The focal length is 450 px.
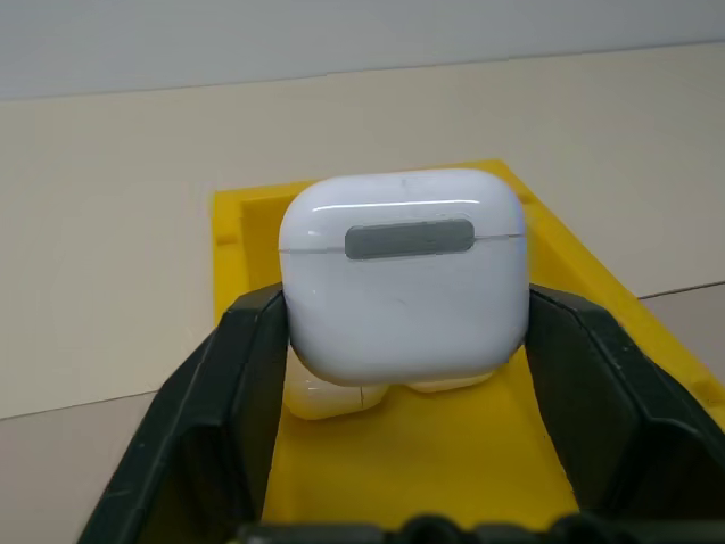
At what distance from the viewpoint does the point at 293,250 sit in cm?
8.6

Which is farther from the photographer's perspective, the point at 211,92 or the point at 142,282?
the point at 211,92

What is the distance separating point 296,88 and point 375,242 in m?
0.399

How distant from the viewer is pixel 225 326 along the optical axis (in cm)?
7.7

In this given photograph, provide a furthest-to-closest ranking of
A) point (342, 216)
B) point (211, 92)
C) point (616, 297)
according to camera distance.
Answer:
point (211, 92) > point (616, 297) > point (342, 216)

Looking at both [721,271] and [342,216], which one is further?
[721,271]

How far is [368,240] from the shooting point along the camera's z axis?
85 millimetres

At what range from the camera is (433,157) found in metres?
0.344

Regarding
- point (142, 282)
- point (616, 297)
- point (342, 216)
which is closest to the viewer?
point (342, 216)

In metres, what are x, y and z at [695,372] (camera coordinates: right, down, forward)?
(0.093, 0.028, 0.124)

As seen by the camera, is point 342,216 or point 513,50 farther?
point 513,50

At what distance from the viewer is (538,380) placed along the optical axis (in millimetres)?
90

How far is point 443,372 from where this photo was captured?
9.1 cm

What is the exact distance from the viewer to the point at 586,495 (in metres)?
0.070

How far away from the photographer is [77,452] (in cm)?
16.4

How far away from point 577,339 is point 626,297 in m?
0.090

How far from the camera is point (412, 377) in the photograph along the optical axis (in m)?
0.091

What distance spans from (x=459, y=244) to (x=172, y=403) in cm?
5.5

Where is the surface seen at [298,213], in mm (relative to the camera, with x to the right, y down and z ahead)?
(-12, -11, 87)

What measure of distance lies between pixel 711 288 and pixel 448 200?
8.90 inches

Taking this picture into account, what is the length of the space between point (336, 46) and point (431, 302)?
431 mm

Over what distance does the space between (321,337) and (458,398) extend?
0.359 feet

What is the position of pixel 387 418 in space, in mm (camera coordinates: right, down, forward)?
(10, 57, 174)
